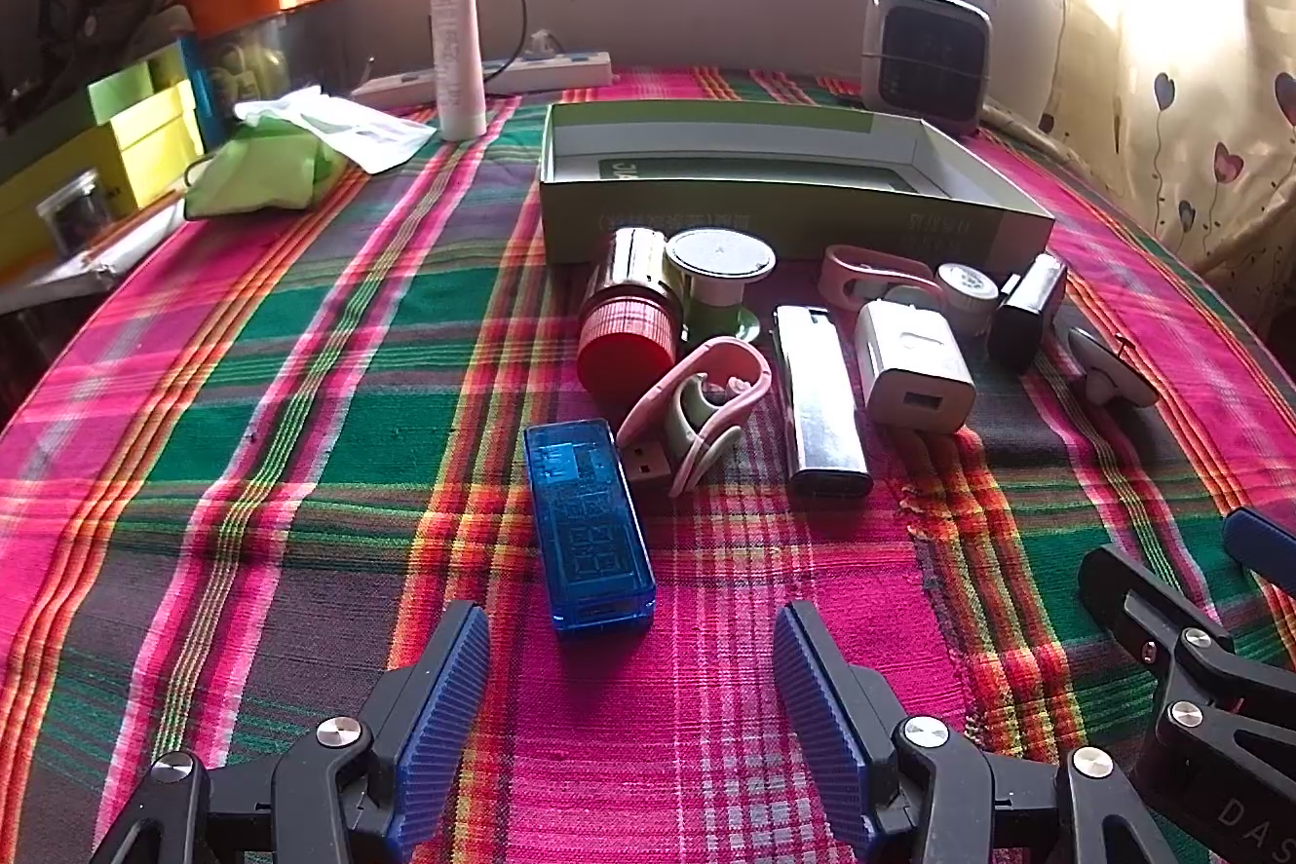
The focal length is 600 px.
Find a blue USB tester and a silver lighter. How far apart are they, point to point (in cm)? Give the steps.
Blue USB tester: at (589, 523), depth ~ 12.8 cm
Silver lighter: at (818, 396), depth ~ 16.4 cm
Gap across the image ~ 7.0 cm
Depth gap = 16.4 - 12.8 = 3.6 cm
Straight-line distance = sqrt(gap across the image**2 + depth gap**2) = sqrt(7.0**2 + 3.6**2) = 7.9 cm
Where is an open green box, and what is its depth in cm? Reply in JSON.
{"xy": [788, 211], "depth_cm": 21.7}
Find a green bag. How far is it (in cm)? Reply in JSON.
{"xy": [262, 163], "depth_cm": 27.1}
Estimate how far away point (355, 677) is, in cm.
11.7
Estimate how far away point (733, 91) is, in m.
0.481
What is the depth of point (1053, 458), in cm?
16.0
